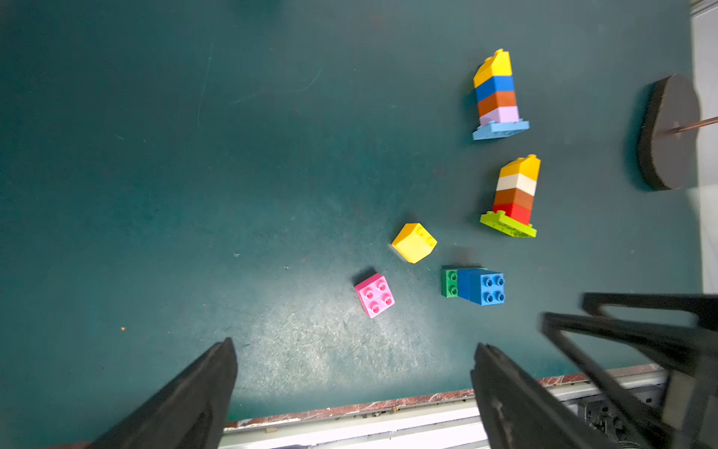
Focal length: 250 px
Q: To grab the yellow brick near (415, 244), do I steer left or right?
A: Horizontally, the yellow brick near (415, 244) is offset from the gripper to the right.
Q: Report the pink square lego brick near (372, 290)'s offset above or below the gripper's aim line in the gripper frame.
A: For the arm to point straight at the pink square lego brick near (372, 290), its up/down shift in the tool frame is 9 cm down.
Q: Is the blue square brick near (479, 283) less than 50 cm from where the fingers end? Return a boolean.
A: true
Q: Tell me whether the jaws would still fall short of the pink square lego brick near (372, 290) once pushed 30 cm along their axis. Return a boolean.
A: false
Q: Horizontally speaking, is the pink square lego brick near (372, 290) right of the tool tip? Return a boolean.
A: true
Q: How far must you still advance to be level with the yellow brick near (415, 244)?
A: Looking down the gripper's axis, the fingertips are behind the yellow brick near (415, 244) by 17 cm.
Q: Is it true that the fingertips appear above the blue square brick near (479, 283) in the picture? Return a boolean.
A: False.
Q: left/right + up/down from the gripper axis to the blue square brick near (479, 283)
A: To line the gripper up with the blue square brick near (479, 283) in its own frame, it should move 14 cm right and 10 cm down.
